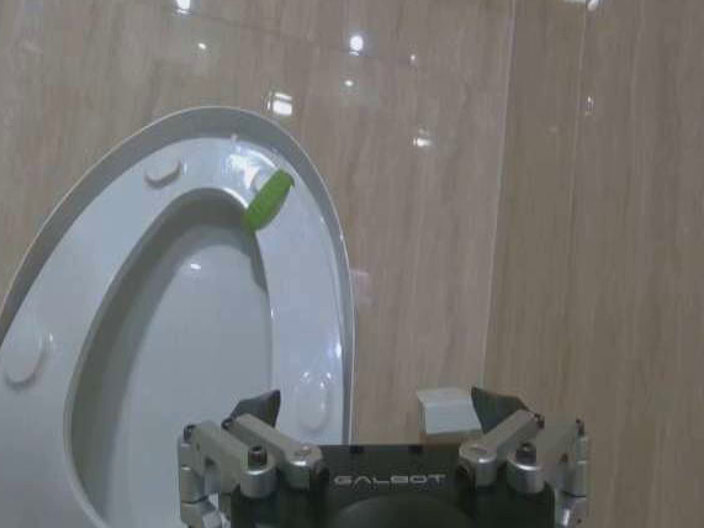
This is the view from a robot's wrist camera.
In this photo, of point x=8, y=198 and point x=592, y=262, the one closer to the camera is point x=592, y=262.
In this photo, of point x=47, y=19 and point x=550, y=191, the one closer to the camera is point x=550, y=191.
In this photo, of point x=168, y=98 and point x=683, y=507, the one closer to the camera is point x=683, y=507.
